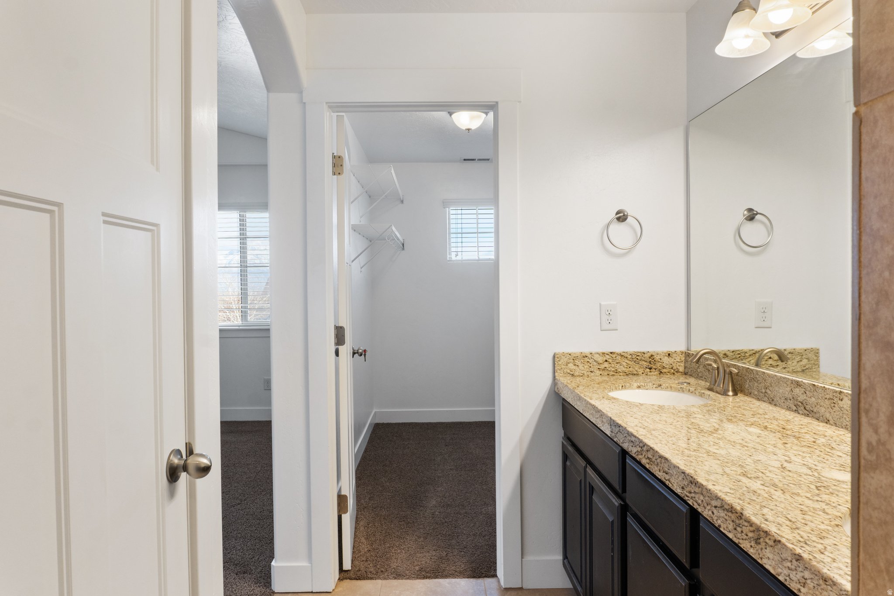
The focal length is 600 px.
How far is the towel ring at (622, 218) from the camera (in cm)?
250.3
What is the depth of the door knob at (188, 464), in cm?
120.2
